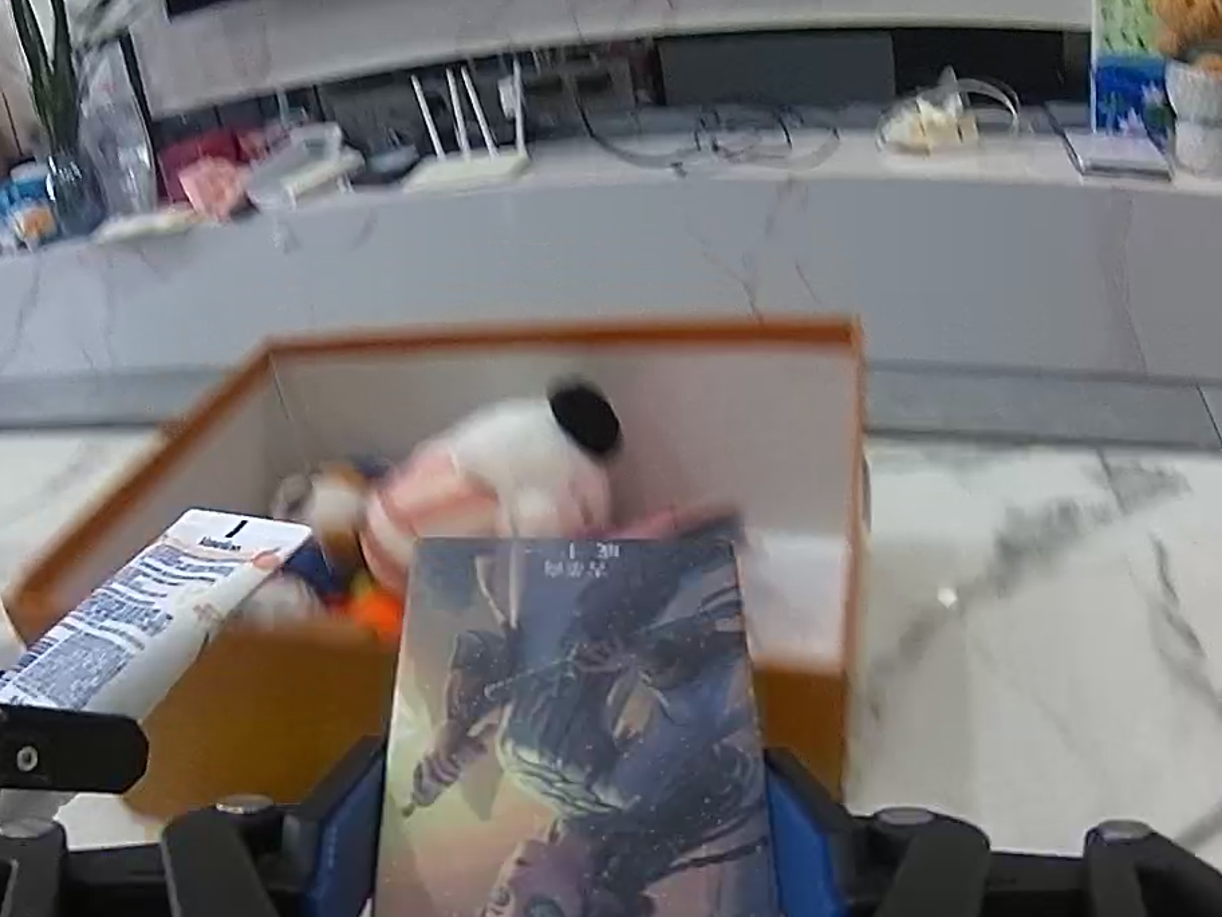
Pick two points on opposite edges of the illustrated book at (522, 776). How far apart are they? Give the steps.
Actual span ≈ 4.9 cm
Opposite edges: (386, 778), (764, 774)
Apparent span = sqrt((764 - 386)^2 + (778 - 774)^2) = 378 px
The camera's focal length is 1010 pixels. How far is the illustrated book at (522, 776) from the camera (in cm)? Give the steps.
Depth = focal length * actual span / apparent span = 1010 * 4.9 / 378 = 13.1 cm
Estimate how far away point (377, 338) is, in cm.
47.0
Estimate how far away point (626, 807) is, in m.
0.123
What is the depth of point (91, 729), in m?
0.198
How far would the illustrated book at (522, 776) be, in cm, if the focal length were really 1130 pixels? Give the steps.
Depth = focal length * actual span / apparent span = 1130 * 4.9 / 378 = 14.6 cm
